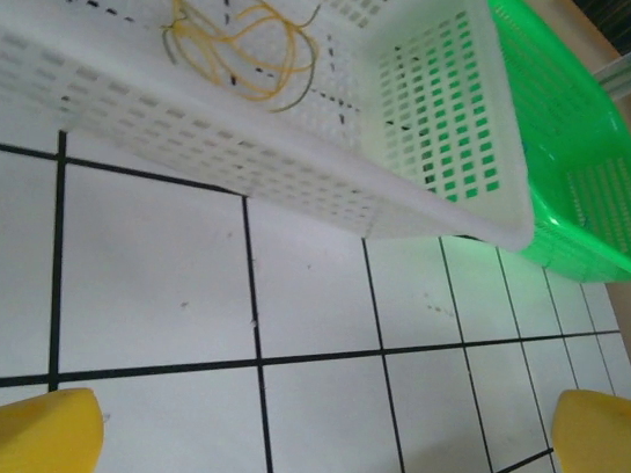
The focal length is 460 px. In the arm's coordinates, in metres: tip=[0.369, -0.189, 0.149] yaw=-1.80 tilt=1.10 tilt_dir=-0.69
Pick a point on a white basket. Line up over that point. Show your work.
White basket: pixel (402, 144)
Where the gripper would land: (101, 441)
Error right in the image ≈ 0.166 m
Error up in the image ≈ 0.217 m
Image right, in the arm's axes = (cos(yaw), sin(yaw)) = (cos(-1.80), sin(-1.80)) = (-0.227, -0.974)
Image up, in the arm's axes = (-sin(yaw), cos(yaw)) = (0.974, -0.227)
Move = error right * image right + error up * image up = 0.166 * (-0.227, -0.974) + 0.217 * (0.974, -0.227) = (0.174, -0.211) m
Goal = tip + move = (0.369, -0.189) + (0.174, -0.211) = (0.543, -0.400) m
Length of the move = sqrt(0.174^2 + (-0.211)^2) = 0.273 m
Lined up to begin with (within 0.02 m)? 0.273 >= 0.02, so no
